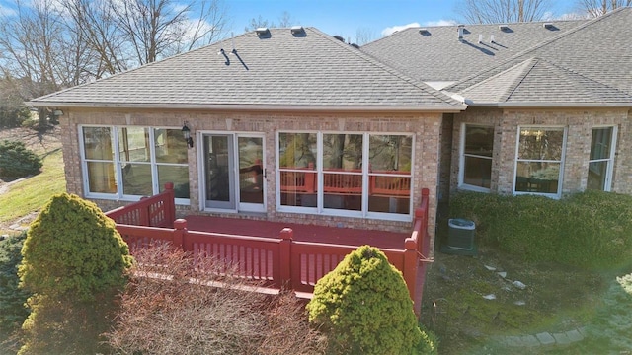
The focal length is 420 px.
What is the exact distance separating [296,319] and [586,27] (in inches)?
540

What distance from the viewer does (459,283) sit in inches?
311

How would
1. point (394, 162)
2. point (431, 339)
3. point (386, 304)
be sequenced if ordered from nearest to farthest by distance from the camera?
1. point (386, 304)
2. point (431, 339)
3. point (394, 162)

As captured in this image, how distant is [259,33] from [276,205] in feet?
19.7

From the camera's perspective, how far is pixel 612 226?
854 cm

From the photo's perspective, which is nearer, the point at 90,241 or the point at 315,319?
the point at 315,319

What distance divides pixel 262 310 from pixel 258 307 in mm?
87

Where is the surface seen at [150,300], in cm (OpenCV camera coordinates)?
(-209, 155, 525)

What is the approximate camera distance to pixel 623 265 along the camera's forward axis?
850 cm

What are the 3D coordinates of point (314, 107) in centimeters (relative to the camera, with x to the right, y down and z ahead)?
(-3, -135, 805)

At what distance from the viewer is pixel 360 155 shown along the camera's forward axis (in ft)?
28.6

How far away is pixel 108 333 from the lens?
5.13 meters

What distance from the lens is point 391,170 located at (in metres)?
8.66

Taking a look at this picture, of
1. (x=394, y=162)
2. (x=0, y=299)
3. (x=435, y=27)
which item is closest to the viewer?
(x=0, y=299)

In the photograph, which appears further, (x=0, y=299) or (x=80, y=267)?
(x=0, y=299)

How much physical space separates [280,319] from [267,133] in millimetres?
4852

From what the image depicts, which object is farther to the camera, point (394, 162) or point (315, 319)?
point (394, 162)

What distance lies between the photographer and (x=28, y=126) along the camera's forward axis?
2997 centimetres

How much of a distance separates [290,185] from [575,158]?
253 inches

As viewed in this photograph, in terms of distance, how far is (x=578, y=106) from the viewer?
28.9 ft

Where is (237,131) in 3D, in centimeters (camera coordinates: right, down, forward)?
(-172, -101, 911)

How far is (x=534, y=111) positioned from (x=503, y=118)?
26.0 inches

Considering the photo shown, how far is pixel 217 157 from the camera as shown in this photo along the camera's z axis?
966 centimetres
